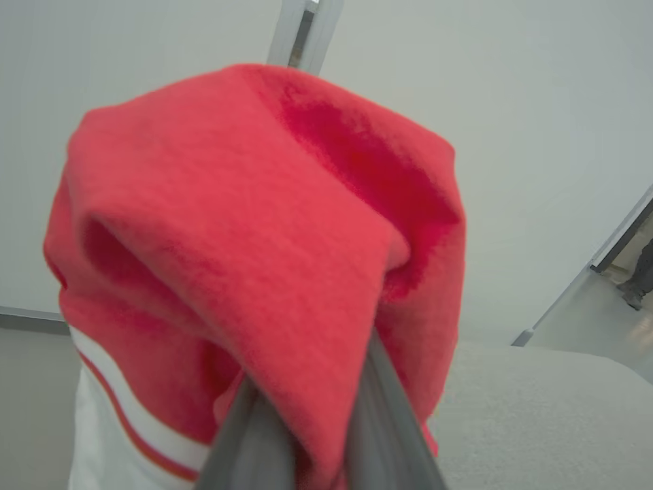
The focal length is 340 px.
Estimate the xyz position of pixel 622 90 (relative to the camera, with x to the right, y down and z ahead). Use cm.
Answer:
(63.0, -32.8, 71.3)

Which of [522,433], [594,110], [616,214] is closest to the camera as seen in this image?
[522,433]

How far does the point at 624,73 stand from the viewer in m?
0.690

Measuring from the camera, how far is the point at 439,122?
648 mm

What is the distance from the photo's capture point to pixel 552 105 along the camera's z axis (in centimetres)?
69.0

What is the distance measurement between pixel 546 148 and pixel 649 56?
0.867 ft

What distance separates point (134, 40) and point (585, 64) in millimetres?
812

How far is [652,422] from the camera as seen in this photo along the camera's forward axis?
1.848 feet

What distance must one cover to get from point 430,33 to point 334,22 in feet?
0.546

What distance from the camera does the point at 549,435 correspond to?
44.4cm

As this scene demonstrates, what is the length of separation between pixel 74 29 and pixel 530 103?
0.796 metres

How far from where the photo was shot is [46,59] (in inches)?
17.19

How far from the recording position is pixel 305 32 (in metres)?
0.518

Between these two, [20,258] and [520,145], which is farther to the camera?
[520,145]

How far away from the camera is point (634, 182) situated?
2.863ft

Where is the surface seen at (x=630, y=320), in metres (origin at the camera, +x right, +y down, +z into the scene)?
(2.157, 0.535, 2.410)

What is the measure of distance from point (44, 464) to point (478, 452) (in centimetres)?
61.7

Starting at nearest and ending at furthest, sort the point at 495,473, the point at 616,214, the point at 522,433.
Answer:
the point at 495,473, the point at 522,433, the point at 616,214

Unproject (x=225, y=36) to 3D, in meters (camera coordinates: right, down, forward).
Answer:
(-0.151, -0.313, 0.486)

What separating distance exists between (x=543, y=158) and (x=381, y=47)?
0.459 m

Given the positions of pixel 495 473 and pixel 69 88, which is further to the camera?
pixel 69 88

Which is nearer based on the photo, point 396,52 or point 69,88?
point 69,88

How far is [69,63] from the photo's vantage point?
0.447 m
